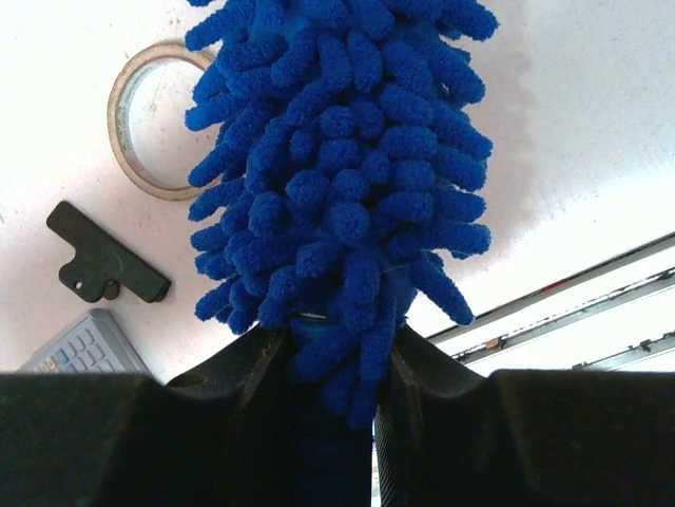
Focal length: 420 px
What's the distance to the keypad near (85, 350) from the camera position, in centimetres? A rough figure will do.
Measured from the camera, the keypad near (85, 350) is 29 cm away.
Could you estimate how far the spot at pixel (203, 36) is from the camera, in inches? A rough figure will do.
From the viewpoint of this photo, the spot at pixel (203, 36) is 5 in away.
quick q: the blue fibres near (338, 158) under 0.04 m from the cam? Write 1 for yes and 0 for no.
0
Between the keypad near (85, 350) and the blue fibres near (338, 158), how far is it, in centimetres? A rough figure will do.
The keypad near (85, 350) lies at a distance from the blue fibres near (338, 158) of about 28 cm.
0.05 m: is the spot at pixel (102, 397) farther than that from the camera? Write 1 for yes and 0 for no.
0
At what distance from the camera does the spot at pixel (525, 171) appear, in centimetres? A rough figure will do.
From the lens, the spot at pixel (525, 171) is about 21 cm away.
